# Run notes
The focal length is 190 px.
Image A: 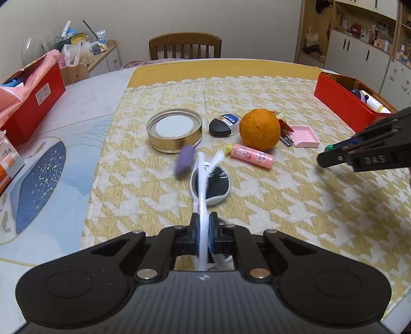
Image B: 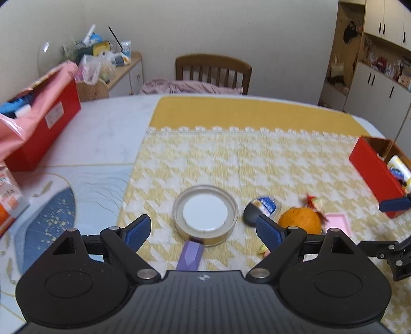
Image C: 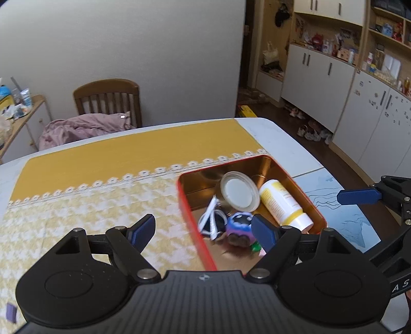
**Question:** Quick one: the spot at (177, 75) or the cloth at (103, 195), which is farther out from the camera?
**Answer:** spot at (177, 75)

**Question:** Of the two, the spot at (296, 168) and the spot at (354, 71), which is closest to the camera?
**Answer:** spot at (296, 168)

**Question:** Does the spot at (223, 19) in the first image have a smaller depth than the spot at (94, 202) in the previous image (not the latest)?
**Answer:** No

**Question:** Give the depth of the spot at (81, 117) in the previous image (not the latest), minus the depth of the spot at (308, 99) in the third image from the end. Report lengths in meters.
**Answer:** 0.073

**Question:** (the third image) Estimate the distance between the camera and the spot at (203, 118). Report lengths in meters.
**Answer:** 1.340

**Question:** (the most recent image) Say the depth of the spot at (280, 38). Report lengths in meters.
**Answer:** 2.251

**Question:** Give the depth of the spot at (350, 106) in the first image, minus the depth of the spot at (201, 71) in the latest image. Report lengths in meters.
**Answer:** -0.813

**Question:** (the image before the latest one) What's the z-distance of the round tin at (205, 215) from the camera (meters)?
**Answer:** 0.220

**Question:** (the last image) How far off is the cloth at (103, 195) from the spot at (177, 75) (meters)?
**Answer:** 0.967

